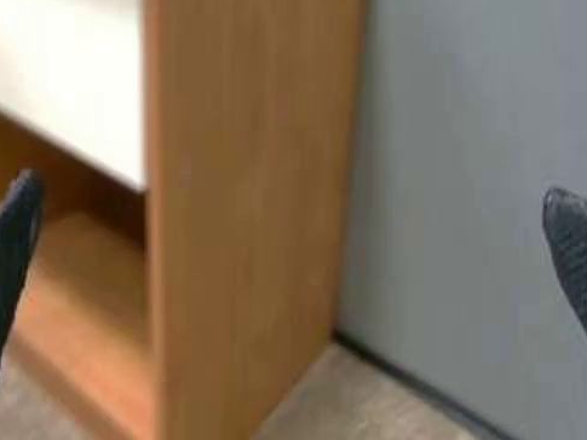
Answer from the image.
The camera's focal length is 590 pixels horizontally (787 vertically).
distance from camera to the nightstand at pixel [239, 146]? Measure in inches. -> 20.9 in
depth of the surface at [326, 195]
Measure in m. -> 0.695 m
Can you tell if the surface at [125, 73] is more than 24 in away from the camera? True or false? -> false
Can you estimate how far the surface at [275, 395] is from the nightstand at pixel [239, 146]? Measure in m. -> 0.266 m
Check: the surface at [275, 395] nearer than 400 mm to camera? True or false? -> false
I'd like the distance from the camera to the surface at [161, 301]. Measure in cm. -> 48.7 cm
